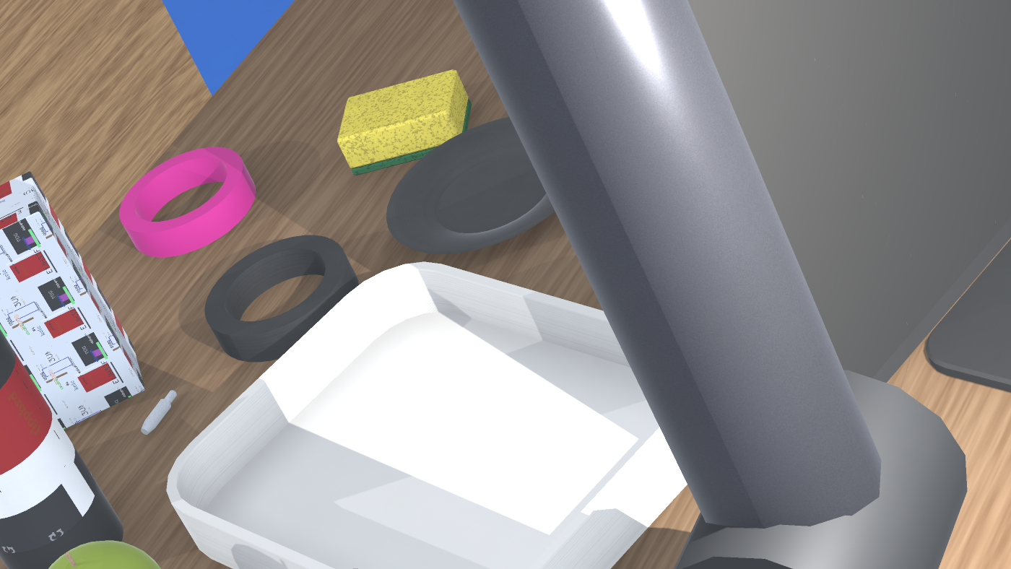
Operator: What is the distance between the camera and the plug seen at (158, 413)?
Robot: 165 cm
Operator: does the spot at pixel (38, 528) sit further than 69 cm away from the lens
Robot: yes
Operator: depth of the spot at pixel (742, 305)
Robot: 98 cm
